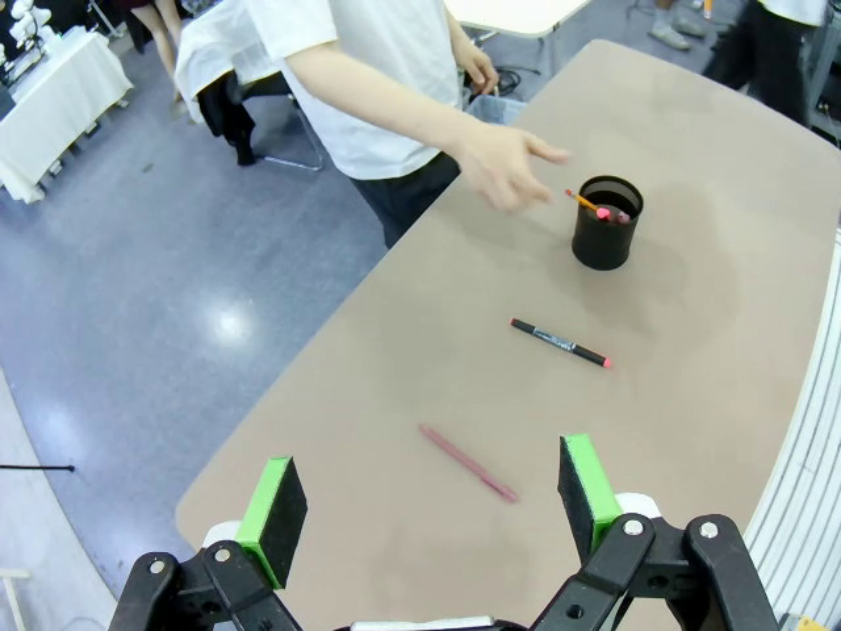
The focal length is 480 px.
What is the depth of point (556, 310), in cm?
59.7
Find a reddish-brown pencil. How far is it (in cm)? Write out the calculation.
Position in the image: (467, 464)
Edges: (420, 424), (516, 502)
Size in pixels = √((516 − 420)² + (502 − 424)²) = 124 px
Physical size ≈ 14.5 cm
Depth = focal length × physical size ÷ size in pixels = 480 × 14.5 ÷ 124 = 56.1 cm
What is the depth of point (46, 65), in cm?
253.7
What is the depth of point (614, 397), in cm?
53.3
